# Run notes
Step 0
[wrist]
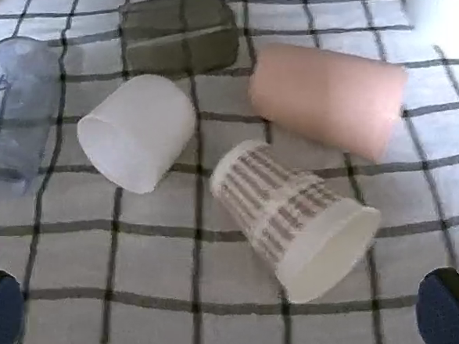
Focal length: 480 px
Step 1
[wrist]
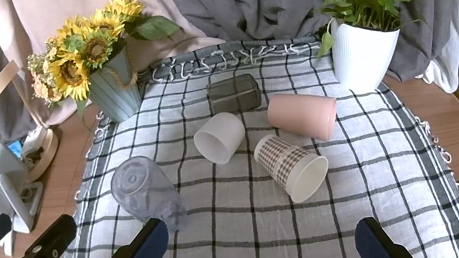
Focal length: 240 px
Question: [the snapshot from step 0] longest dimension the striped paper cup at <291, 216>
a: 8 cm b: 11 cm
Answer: b

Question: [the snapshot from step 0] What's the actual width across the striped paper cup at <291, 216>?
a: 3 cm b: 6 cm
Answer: b

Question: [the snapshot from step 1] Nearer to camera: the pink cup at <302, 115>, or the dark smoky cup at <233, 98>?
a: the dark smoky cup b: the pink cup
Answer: b

